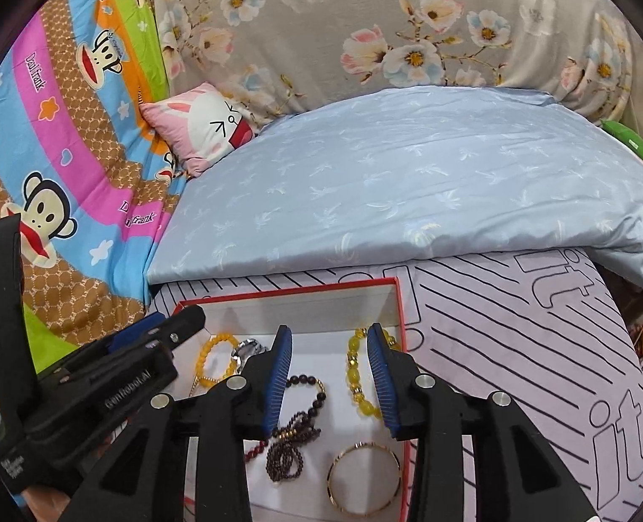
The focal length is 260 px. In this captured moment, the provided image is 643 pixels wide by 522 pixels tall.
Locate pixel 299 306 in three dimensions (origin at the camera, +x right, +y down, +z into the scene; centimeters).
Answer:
(-1.9, 4.0, 22.7)

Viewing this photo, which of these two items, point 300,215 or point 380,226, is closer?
point 380,226

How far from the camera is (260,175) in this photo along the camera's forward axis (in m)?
0.537

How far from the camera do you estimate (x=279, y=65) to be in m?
0.755

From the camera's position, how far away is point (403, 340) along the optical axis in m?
0.153

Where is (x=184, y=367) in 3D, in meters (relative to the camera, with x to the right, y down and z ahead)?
(-0.150, 0.114, 0.240)

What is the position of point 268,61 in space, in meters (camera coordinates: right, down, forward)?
(-0.200, -0.735, 0.740)

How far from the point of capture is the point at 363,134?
1.850ft

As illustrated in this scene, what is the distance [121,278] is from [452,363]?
0.539 metres

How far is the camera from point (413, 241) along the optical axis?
0.262 metres

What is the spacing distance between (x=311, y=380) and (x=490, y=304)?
7.08 inches

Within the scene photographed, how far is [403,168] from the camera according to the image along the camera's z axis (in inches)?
14.98

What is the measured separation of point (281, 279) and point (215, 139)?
0.698 m

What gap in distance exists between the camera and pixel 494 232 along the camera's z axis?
23.4cm

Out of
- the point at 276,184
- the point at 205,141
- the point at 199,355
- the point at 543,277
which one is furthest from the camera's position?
the point at 205,141

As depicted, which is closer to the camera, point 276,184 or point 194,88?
point 276,184

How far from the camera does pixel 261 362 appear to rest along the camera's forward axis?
92 millimetres

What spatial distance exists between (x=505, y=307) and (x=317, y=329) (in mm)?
185

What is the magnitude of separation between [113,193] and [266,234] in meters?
0.491

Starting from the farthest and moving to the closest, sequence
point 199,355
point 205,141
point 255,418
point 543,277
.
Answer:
point 205,141 > point 199,355 > point 543,277 > point 255,418

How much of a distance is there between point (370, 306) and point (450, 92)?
868 millimetres

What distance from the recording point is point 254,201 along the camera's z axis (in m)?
0.445

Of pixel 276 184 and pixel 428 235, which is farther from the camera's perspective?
pixel 276 184
